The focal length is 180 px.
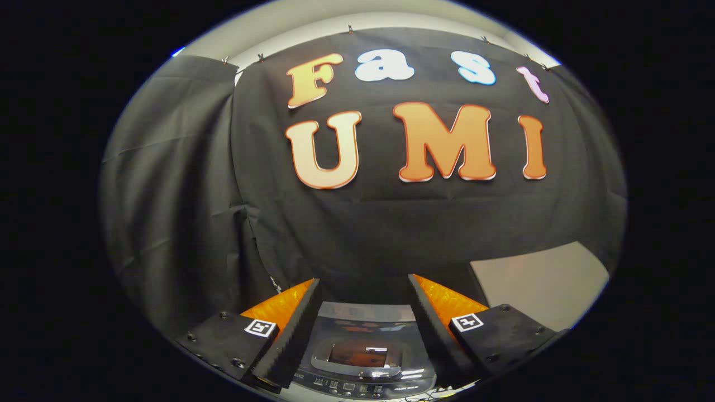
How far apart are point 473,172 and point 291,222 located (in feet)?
2.567

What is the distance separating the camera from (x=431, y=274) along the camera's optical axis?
671mm

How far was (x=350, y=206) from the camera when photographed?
68.7 centimetres

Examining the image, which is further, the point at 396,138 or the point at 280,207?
the point at 280,207

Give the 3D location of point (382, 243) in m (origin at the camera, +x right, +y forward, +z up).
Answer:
(0.078, 0.693, -0.185)

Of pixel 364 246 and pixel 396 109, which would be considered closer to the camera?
pixel 396 109

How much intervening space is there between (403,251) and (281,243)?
22.04 inches

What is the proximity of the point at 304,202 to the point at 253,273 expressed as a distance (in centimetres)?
51.8

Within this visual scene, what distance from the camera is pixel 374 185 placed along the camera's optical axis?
0.648 m

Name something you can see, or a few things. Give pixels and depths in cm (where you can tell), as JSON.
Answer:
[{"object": "washing machine", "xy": [363, 358]}, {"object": "booth wall", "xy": [363, 223], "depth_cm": 69.3}, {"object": "pale wall panel", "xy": [542, 282]}]

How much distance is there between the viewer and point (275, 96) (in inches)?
24.89

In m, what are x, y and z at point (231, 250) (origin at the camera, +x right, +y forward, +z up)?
(-0.586, 0.617, -0.247)

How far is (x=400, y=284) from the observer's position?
712 millimetres

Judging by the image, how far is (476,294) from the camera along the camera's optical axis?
260mm

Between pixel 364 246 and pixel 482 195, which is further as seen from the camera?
pixel 364 246

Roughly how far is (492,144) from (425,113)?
29.4 centimetres

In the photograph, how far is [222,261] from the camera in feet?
1.844

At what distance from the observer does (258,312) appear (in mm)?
78
